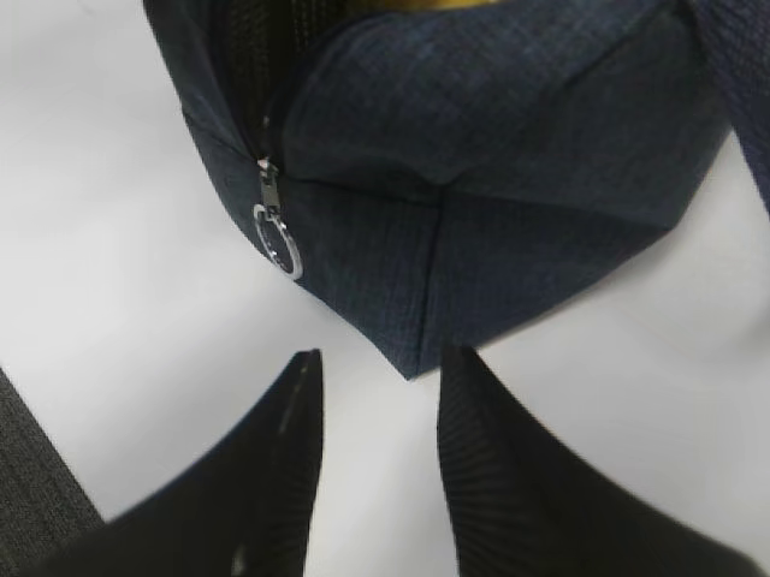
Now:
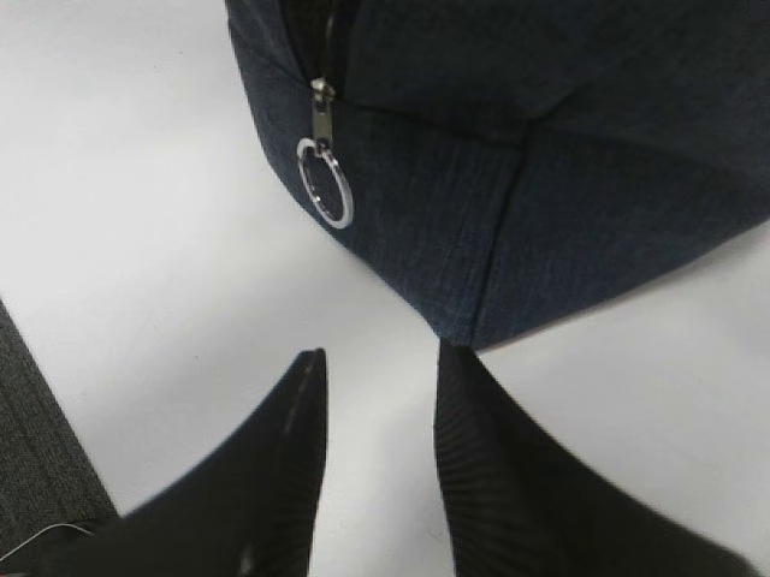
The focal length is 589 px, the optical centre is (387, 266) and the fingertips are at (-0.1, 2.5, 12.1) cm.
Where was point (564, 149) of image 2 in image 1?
[472, 205]
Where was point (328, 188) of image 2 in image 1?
[280, 245]
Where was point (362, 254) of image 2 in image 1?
[318, 296]
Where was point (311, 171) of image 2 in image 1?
[265, 230]
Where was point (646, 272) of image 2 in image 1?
[560, 293]
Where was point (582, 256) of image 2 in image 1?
[504, 286]
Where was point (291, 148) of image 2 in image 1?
[248, 210]
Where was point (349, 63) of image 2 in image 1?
[285, 148]
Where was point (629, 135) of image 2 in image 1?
[520, 194]
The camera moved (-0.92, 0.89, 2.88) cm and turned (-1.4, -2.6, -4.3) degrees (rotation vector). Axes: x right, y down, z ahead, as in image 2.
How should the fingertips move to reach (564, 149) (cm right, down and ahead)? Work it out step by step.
Match in image 1: (472, 205)
Lens distortion: small
Corrected for the turn = (472, 205) rotated by (1.4, 2.6, 4.3) degrees = (505, 198)
Parallax in x = 505 - 564 = -59 px
Pixels from centre = 505 - 387 = 118 px
Depth = (focal length * move right - pixels from centre * move ahead) / parallax = (589 * (-0.92) - 118 * 2.88) / (-59) = (-541.88 - 339.84) / (-59) = -881.72 / (-59) = 14.9 cm
Right of the camera = (x - centre x) * depth / focal length = (564 - 387) * 14.9 / 589 = 4.5 cm
Down from the camera = (y - centre y) * depth / focal length = (149 - 266) * 14.9 / 589 = -3.0 cm
From the fingertips = (right, down, depth) - fingertips = (4.5, -3.0, 14.9) - (-0.1, 2.5, 12.1) = (4.6, -5.5, 2.8) cm
Between the fingers? no
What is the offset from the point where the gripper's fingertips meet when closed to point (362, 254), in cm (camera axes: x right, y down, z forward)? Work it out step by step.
Match in image 1: (318, 296)
Lens distortion: small
Corrected for the turn = (318, 296) rotated by (1.4, 2.6, 4.3) degrees = (343, 277)
Parallax in y = 277 - 254 = 23 px
Pixels from centre = 277 - 266 = 11 px
Depth = (focal length * move down - pixels from centre * move ahead) / parallax = (589 * 0.89 - 11 * 2.88) / 23 = (524.21 - 31.68) / 23 = 492.53 / 23 = 21.4 cm
Right of the camera = (x - centre x) * depth / focal length = (362 - 387) * 21.4 / 589 = -0.9 cm
Down from the camera = (y - centre y) * depth / focal length = (254 - 266) * 21.4 / 589 = -0.4 cm
From the fingertips = (right, down, depth) - fingertips = (-0.9, -0.4, 21.4) - (-0.1, 2.5, 12.1) = (-0.8, -2.9, 9.3) cm
Between the fingers? no
